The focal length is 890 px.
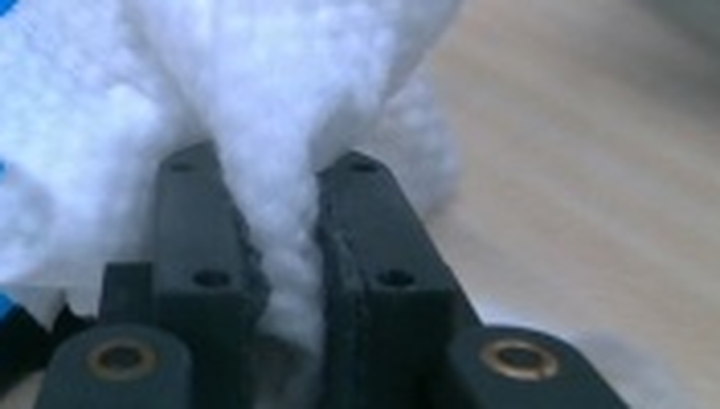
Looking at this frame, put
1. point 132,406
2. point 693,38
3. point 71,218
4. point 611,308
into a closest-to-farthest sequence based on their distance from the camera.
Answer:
point 132,406, point 71,218, point 611,308, point 693,38

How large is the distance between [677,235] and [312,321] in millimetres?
73

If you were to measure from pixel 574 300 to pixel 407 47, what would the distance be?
0.173ft

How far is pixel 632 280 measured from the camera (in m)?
0.132

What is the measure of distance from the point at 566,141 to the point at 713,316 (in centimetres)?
3.1

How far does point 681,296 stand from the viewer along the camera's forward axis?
5.17 inches

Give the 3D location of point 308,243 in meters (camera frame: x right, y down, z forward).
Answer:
(-0.005, 0.004, 0.083)

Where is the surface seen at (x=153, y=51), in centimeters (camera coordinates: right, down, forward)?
(-2.1, -1.6, 8.8)

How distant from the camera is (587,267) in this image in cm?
13.2

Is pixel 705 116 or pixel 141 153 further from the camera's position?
pixel 705 116

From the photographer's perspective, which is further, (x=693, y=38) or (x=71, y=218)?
(x=693, y=38)

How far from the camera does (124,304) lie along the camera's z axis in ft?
0.248

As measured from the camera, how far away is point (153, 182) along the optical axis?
8.8cm

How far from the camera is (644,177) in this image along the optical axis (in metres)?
0.140

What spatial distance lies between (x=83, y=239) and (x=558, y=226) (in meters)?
0.075

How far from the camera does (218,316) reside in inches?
2.77

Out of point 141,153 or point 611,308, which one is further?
point 611,308

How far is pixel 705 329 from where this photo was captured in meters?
0.129

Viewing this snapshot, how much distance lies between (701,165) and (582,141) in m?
0.017

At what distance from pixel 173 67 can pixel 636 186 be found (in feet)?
0.259

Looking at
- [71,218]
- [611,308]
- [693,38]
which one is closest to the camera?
[71,218]

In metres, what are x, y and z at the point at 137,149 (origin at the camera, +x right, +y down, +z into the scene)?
(-0.023, -0.006, 0.088)

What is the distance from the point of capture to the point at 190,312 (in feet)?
0.229
